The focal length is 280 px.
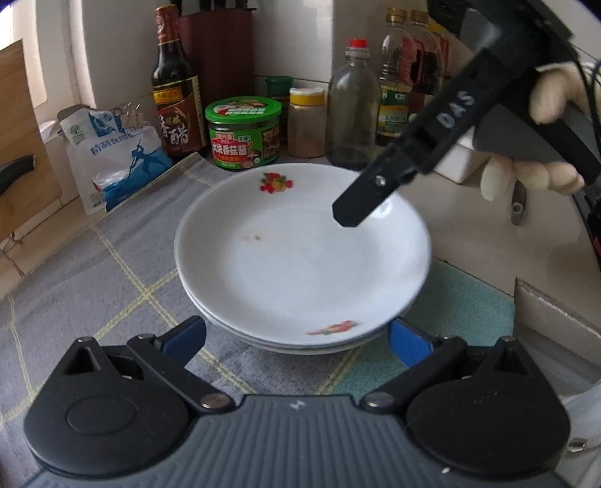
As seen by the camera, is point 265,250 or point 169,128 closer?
point 265,250

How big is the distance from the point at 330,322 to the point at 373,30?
1.532 ft

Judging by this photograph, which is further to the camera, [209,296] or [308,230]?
[308,230]

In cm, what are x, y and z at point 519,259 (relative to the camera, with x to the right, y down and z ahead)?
(24.6, 0.9, 24.1)

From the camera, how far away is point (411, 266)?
6.46 inches

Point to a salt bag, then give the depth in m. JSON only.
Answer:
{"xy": [117, 161], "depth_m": 0.293}

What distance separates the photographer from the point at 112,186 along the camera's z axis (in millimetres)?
295

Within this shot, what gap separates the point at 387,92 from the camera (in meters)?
0.372

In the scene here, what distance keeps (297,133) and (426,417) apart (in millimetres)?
384

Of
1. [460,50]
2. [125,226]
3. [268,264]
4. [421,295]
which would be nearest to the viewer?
[268,264]

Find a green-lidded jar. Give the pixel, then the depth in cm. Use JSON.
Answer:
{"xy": [243, 131], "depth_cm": 32.4}

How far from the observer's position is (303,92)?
335mm

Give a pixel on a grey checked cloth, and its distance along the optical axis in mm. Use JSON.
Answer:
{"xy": [112, 282], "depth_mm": 220}

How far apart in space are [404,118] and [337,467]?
0.480 metres

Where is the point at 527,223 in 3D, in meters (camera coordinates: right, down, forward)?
(0.317, -0.039, 0.291)

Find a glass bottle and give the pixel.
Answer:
(352, 109)

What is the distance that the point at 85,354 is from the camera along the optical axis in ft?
0.234

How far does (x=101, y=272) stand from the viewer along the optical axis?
22.7 centimetres

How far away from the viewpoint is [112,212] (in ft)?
0.978

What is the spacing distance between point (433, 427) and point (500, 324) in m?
0.196

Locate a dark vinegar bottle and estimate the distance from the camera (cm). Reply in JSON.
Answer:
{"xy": [176, 93], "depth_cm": 31.0}

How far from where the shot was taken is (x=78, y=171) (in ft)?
0.931
